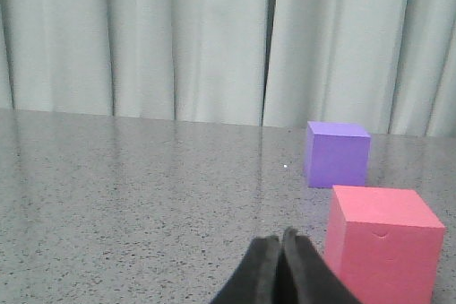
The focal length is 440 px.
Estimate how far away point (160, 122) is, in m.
0.70
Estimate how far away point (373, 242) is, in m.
0.26
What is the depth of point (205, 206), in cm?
40.7
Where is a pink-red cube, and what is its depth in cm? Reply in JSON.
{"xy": [384, 235], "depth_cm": 26.0}
